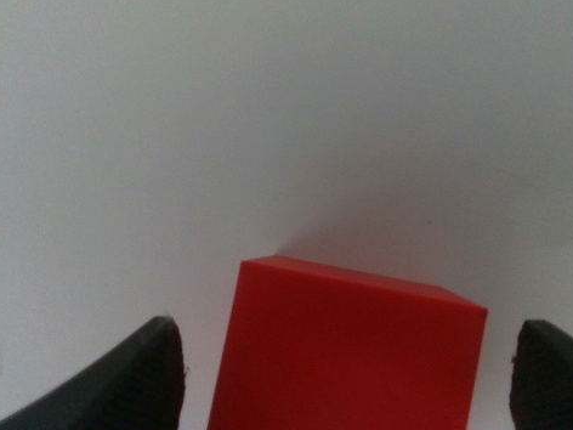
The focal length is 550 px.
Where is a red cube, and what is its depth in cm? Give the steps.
Position in the image: (349, 346)
Edge pixels: (226, 339), (473, 385)
Apparent span = √((473 − 226)² + (385 − 339)²) = 251 px
Actual span ≈ 4.9 cm
Distance = focal length × actual span / apparent span = 550 × 4.9 / 251 = 10.7 cm
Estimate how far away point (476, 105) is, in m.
0.163
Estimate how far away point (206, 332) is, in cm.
15.9
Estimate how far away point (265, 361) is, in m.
0.107
